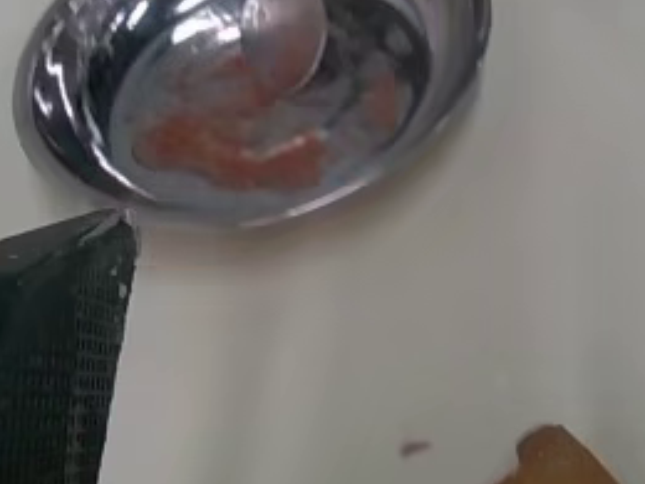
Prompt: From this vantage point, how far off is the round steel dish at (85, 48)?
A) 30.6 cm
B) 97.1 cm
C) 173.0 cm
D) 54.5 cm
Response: A) 30.6 cm

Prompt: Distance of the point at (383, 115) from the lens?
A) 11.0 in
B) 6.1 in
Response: A) 11.0 in

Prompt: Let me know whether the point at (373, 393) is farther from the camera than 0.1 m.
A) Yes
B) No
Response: A) Yes

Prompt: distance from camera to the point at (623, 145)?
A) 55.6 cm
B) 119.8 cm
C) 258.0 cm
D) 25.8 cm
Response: D) 25.8 cm

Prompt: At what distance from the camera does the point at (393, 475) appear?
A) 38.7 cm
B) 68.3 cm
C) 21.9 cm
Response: C) 21.9 cm

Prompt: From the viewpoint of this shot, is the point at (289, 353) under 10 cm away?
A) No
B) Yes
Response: A) No

